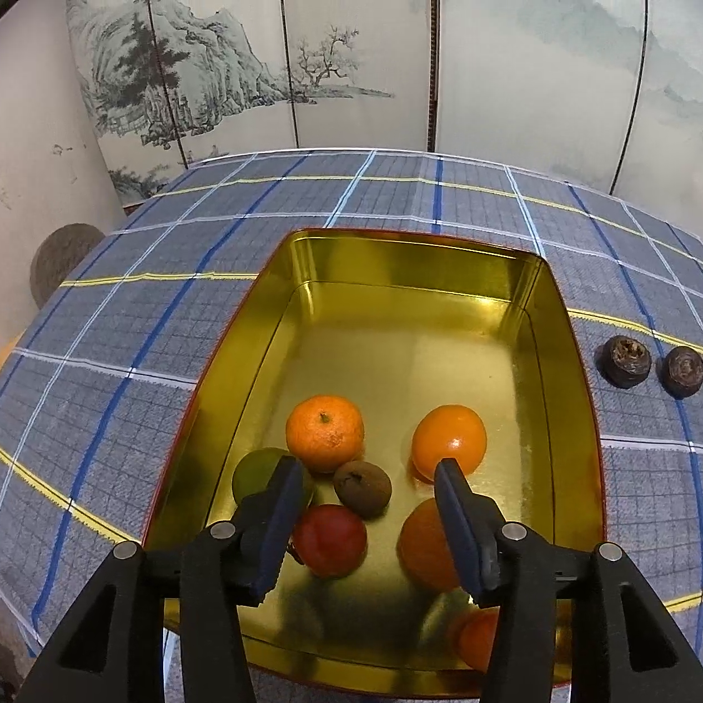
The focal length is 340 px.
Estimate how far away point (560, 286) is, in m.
0.25
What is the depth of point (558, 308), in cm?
17.1
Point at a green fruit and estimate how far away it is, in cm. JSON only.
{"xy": [252, 475], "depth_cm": 13.4}
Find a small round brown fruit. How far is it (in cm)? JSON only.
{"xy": [363, 487], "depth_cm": 13.9}
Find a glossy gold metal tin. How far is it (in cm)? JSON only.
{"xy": [403, 324], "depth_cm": 22.4}
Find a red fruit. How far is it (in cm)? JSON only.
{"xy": [329, 537], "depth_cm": 12.3}
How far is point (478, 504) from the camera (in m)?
0.09
